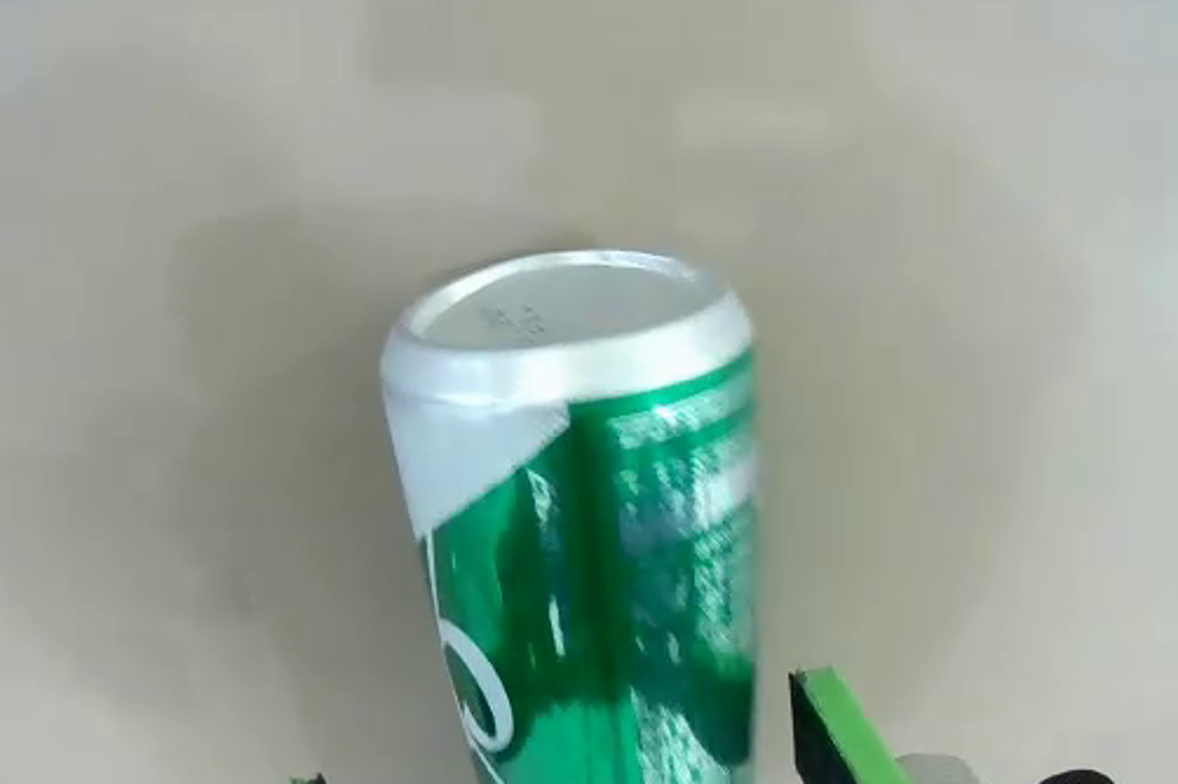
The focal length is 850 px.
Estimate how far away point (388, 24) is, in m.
0.12
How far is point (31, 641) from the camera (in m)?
0.18
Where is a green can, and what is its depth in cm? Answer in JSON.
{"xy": [587, 632], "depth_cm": 11.5}
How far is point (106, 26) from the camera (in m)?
0.12
